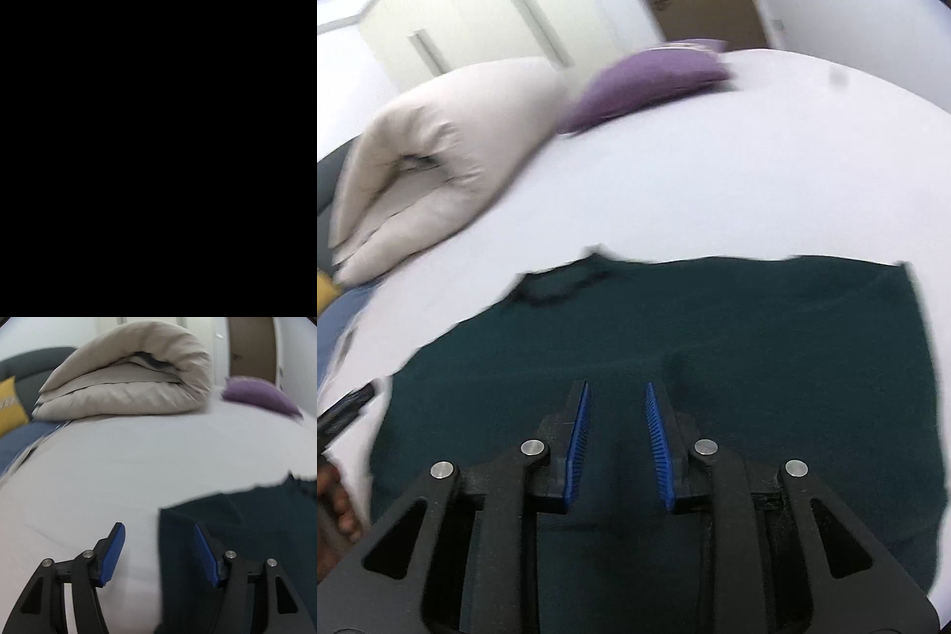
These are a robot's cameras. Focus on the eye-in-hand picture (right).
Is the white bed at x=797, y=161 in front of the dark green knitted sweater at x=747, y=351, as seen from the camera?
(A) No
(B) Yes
A
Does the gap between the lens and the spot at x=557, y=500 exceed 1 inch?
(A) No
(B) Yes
B
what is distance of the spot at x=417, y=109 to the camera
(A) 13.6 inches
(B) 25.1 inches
A
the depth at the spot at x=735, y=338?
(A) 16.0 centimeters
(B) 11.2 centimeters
A
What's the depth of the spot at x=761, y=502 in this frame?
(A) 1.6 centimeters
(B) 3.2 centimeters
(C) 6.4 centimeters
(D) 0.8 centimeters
C
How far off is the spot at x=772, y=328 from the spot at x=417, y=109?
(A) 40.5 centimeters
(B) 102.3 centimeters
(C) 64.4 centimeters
C
